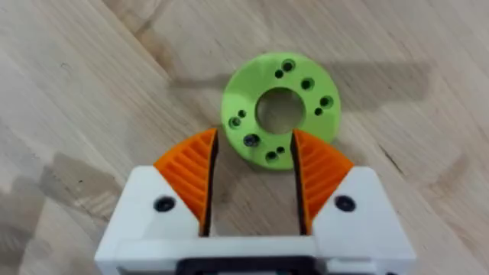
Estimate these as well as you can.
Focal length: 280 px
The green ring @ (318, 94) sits 20 centimetres from the camera.
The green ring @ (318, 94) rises 2 centimetres from the table.
